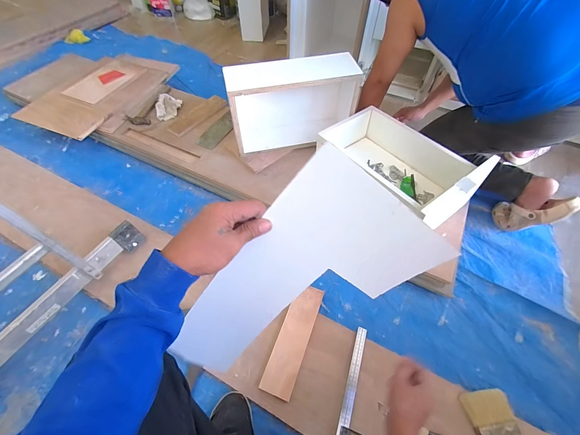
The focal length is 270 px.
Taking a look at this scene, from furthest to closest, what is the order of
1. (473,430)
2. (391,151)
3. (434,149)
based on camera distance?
(391,151)
(434,149)
(473,430)

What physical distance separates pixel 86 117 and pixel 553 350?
73.30 inches

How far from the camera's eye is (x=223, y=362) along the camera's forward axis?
49.1 cm

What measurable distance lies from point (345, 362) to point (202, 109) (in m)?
1.141

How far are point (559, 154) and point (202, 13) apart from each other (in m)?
2.398

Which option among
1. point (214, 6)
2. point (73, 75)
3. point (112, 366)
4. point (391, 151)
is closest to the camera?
point (112, 366)

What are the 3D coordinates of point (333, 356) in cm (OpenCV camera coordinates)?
(11.6, 37.3, 72.9)

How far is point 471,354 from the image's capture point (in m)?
0.767

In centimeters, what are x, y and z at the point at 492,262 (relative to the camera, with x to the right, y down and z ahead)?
(69.9, 15.5, 93.7)

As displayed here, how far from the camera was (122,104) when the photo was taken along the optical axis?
1.235 m

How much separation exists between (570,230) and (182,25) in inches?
103.75

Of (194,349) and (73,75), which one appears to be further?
(73,75)

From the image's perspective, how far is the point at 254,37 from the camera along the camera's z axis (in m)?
1.837

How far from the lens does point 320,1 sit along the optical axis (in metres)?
1.712

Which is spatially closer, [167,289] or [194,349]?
[167,289]

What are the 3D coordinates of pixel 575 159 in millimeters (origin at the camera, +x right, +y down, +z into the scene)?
(1285, -262, 1224)

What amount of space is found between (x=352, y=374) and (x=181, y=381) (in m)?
0.477

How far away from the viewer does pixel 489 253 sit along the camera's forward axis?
958mm

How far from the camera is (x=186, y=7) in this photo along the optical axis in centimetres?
202.0

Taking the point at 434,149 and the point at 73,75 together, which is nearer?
the point at 434,149

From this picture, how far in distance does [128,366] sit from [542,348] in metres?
1.047

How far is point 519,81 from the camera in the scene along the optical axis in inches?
27.86

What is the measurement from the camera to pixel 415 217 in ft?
1.031
